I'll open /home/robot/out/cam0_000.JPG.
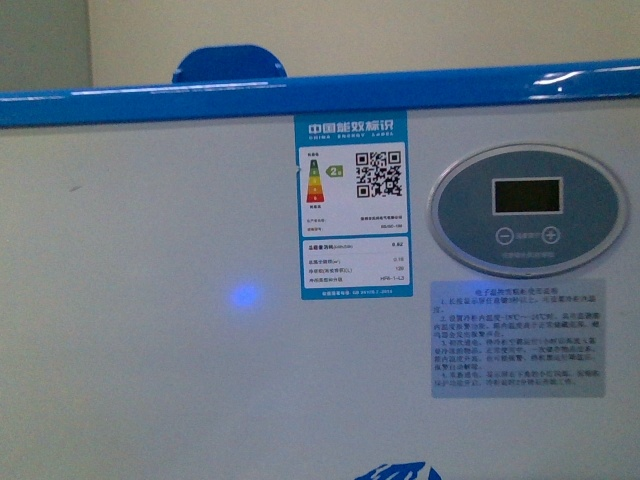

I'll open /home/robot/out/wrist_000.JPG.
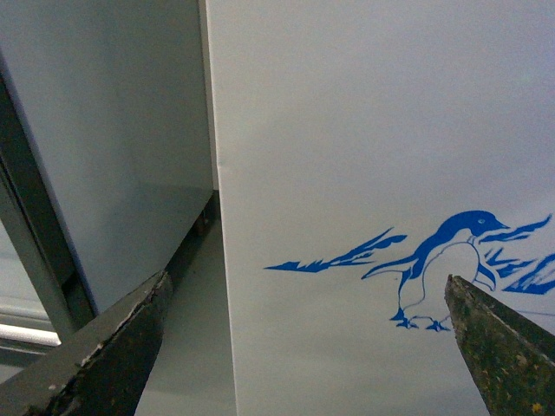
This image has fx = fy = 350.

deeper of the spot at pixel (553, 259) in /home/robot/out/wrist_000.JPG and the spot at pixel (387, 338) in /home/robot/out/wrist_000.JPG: The spot at pixel (387, 338) in /home/robot/out/wrist_000.JPG.
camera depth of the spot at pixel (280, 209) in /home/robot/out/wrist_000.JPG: 0.255m.
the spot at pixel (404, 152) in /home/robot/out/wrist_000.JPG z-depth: 0.219m.
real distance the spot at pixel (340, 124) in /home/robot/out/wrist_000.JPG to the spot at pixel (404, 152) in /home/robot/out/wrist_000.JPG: 0.045m.
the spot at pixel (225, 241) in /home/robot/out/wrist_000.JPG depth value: 0.277m.
